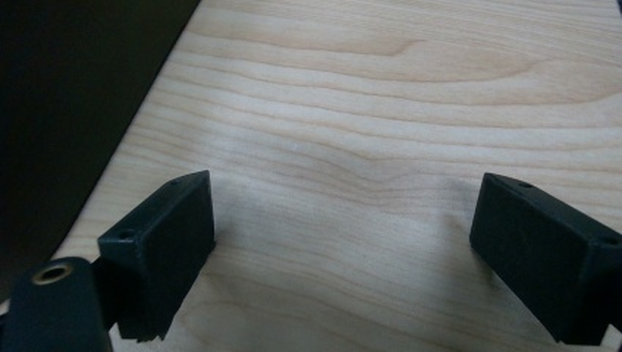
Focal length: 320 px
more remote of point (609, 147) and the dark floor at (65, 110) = point (609, 147)
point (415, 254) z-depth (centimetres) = 9.8
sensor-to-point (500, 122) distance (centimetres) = 12.0
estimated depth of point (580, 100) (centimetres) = 12.5
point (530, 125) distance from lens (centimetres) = 11.9
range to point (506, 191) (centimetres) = 7.5
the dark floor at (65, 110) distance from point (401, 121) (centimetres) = 10.9
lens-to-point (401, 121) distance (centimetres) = 12.1
